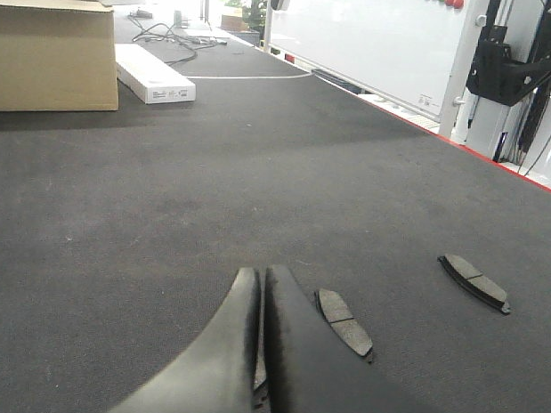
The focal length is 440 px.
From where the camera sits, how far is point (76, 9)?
2.851 ft

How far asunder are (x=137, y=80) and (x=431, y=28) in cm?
81.2

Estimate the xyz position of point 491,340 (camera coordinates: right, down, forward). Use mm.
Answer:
(244, 151, 514)

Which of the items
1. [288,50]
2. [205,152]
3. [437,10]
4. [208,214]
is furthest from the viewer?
[288,50]

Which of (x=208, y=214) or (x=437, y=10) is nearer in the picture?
(x=208, y=214)

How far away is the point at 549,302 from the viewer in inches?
23.14

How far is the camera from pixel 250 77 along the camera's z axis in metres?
1.540

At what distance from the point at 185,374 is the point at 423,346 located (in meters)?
0.468

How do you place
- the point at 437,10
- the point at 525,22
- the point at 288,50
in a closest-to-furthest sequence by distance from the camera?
the point at 437,10
the point at 525,22
the point at 288,50

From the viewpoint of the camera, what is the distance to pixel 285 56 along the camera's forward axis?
6.715 feet

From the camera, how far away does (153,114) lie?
107.6 cm

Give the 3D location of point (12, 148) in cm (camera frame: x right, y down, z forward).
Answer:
(-50.0, -11.1, 81.9)

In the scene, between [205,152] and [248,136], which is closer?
[205,152]

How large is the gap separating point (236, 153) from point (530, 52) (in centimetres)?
126.8

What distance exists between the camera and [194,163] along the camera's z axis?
0.847m

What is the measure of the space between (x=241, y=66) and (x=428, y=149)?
0.906 metres

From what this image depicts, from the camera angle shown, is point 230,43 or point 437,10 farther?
point 230,43

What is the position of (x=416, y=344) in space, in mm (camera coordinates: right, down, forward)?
(153, 151, 495)

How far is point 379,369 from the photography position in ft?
1.504

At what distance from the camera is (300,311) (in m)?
0.099

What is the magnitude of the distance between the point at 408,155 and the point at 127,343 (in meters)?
0.766

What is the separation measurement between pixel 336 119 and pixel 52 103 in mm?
711

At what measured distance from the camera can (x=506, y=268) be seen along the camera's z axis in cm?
64.7
